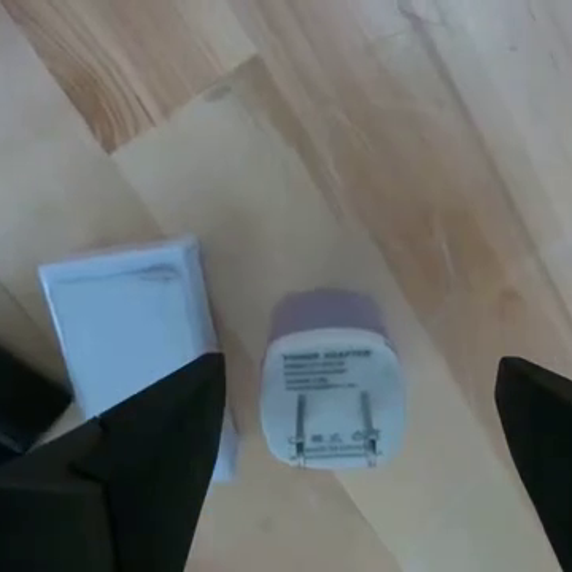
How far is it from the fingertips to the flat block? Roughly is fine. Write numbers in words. five centimetres
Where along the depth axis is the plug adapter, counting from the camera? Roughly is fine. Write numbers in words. eleven centimetres
